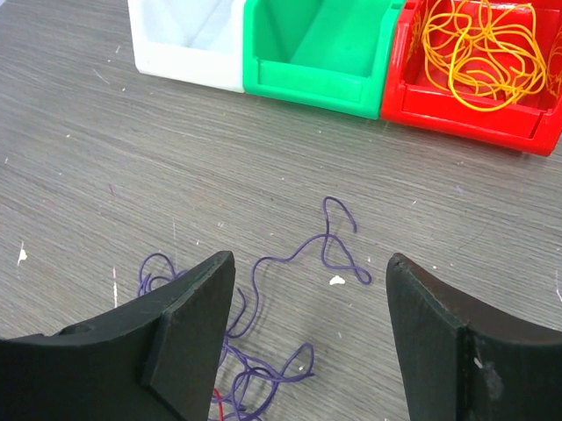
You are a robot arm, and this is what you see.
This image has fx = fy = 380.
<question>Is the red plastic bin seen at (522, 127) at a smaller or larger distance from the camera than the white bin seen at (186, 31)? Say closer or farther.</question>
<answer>closer</answer>
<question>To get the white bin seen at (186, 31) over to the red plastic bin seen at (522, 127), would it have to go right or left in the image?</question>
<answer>right</answer>
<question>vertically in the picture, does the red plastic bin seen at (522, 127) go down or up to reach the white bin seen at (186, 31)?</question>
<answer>up</answer>
